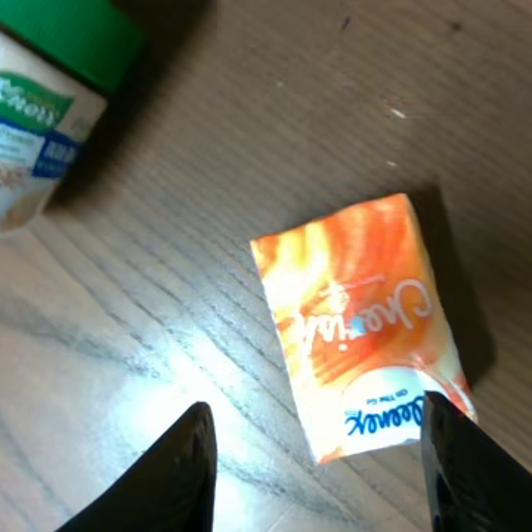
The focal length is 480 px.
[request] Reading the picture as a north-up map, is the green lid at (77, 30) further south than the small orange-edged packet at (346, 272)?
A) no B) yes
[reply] A
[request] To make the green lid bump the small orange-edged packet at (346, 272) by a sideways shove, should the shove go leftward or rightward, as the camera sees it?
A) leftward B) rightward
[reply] B
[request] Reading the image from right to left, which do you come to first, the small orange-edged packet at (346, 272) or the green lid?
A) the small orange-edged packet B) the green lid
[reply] A
